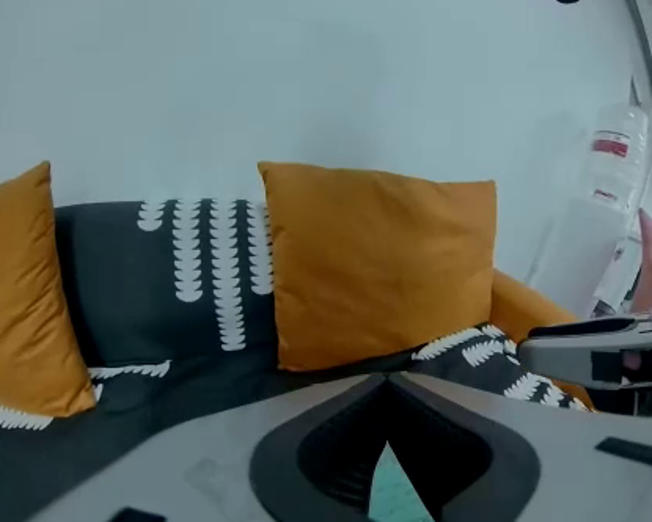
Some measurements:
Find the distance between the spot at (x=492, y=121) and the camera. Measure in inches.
It's 20.4 inches away.
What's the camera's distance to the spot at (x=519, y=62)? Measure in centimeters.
Depth: 44.0 centimeters.
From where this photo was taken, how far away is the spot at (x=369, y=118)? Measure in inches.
About 17.6 inches.
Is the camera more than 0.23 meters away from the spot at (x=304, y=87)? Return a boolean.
True
